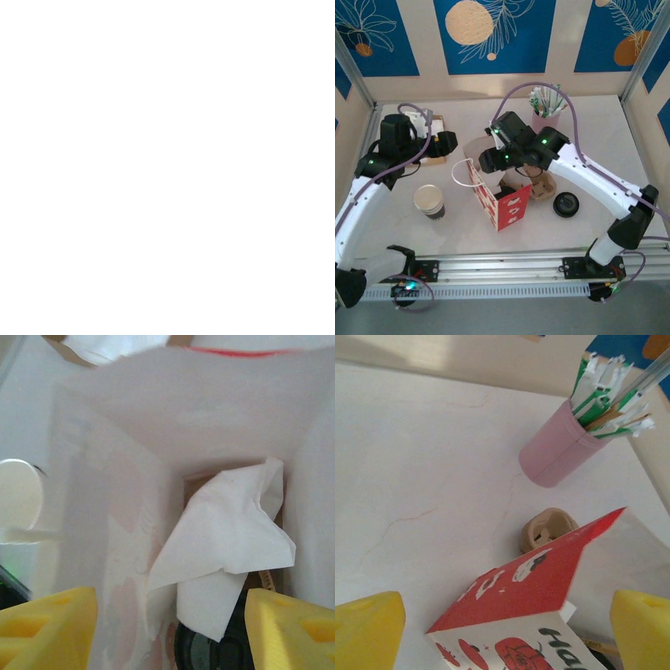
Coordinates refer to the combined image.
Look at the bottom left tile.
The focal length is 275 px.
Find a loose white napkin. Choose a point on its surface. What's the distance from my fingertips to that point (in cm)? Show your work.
Where the fingertips would meet: at (171, 600), depth ≈ 9.4 cm
Loose white napkin: at (225, 537), depth ≈ 23.0 cm
Forward = object depth − fingertip depth = 23.0 − 9.4 = 13.6 cm
Right of the fingertips ≈ 4.7 cm
Down from the fingertips ≈ -0.4 cm
Total distance = √(forward² + right² + down²) = √(13.6² + 4.7² + (-0.4)²) = 14.4 cm
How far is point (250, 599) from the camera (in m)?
0.090
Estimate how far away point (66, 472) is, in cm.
11.7
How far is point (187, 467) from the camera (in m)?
0.258
